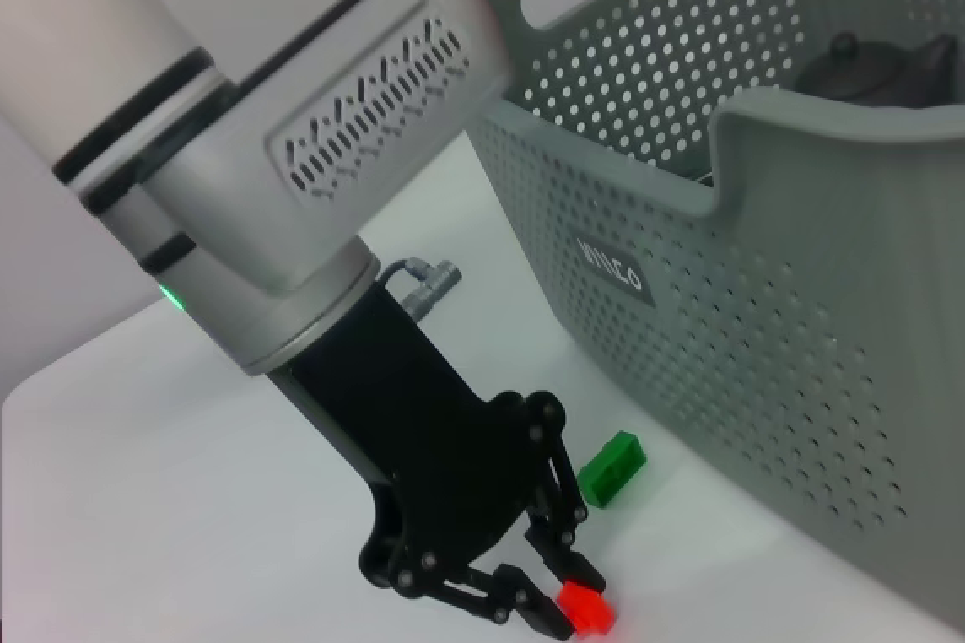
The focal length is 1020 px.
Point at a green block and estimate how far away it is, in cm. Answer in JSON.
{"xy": [611, 464], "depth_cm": 42.7}
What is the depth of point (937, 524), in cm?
28.4
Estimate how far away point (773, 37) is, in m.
0.565
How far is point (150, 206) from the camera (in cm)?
25.7
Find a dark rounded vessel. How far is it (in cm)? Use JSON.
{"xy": [884, 68], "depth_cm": 51.2}
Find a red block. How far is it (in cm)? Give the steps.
Pixel: (586, 610)
Opposite edges: (570, 581), (602, 635)
Size in pixels = √((602 − 570)² + (635 − 581)²) = 63 px
Actual size ≈ 2.3 cm
Distance = focal length × actual size / size in pixels = 1020 × 2.3 / 63 = 37.2 cm
